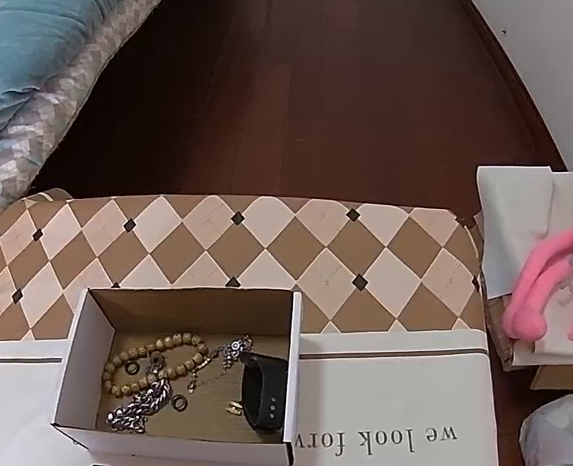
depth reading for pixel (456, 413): 36.3 cm
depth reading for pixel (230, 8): 193.4 cm
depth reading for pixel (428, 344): 40.6 cm
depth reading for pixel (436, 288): 44.4 cm
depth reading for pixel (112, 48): 90.6 cm
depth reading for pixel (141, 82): 155.6 cm
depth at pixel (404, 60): 160.6 cm
